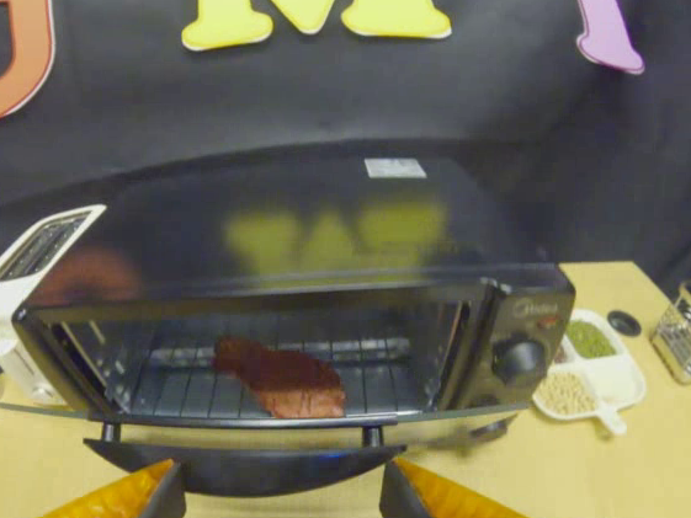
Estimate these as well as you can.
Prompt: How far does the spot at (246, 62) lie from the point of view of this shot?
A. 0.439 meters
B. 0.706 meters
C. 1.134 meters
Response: A

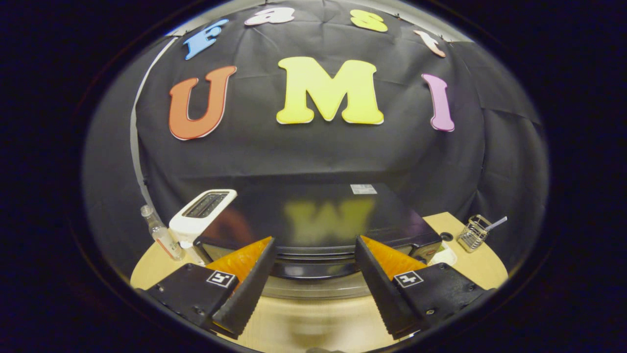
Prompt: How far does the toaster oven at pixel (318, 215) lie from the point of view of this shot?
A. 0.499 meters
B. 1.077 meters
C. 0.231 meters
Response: C

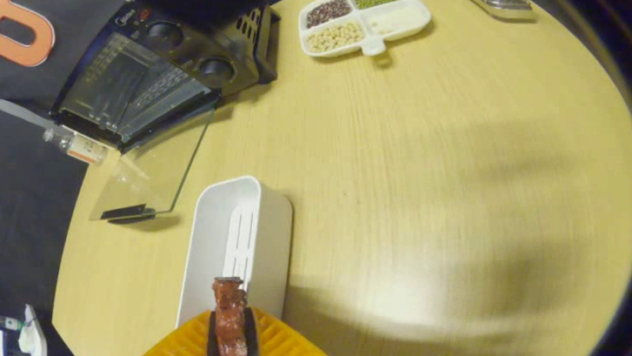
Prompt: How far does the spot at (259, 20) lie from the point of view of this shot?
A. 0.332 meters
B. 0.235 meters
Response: A

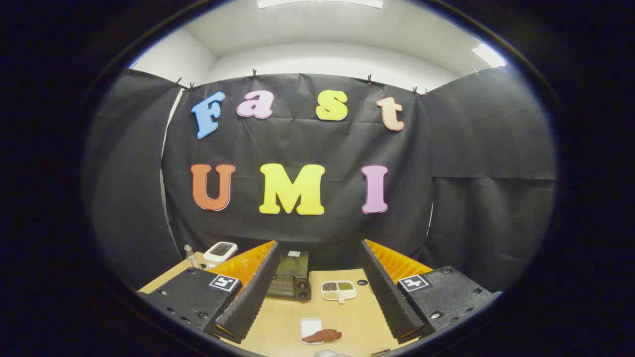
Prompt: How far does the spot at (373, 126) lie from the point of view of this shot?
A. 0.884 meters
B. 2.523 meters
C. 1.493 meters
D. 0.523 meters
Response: A

